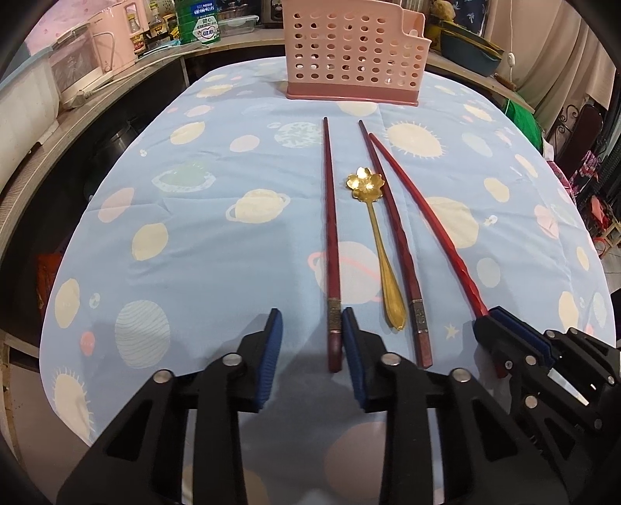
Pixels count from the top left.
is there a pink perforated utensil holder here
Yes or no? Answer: Yes.
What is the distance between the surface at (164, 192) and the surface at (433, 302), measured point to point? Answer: 22.6 cm.
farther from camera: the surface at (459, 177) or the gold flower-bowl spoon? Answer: The surface at (459, 177).
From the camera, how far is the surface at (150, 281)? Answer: 13.6 cm.
